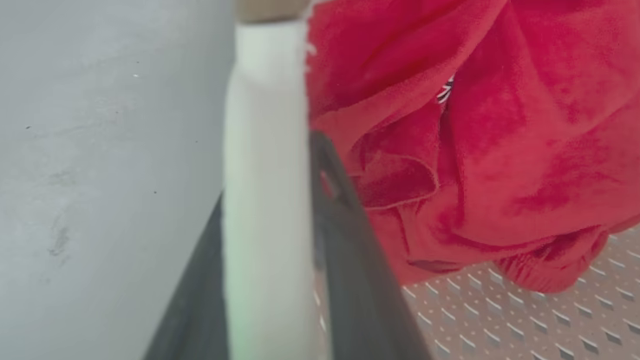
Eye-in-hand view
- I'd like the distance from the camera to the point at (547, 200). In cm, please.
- That's 21 cm.
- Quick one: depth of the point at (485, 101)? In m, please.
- 0.19 m from the camera.
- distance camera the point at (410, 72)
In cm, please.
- About 18 cm.
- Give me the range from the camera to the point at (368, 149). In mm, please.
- 189 mm, roughly.
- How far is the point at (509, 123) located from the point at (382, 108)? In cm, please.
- Somewhere around 6 cm.
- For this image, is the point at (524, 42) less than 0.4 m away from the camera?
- Yep.
